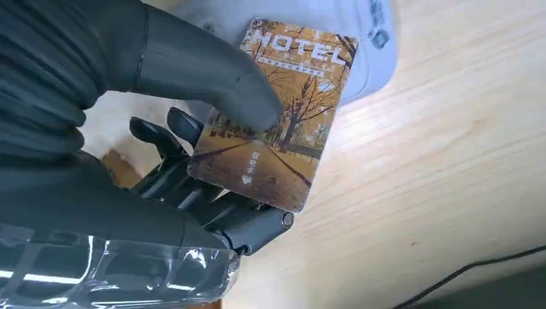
Between the spot at pixel (x=208, y=169) and the hotel card at (x=299, y=135), the distance is 2 inches.
The range from the camera to the spot at pixel (x=276, y=33) is 6 inches.
The scene depth at the hotel card at (x=299, y=135) is 5 inches.
From the lens, the spot at pixel (x=338, y=62) is about 5 inches away.
The camera is separated from the spot at pixel (x=232, y=140) by 5 inches.
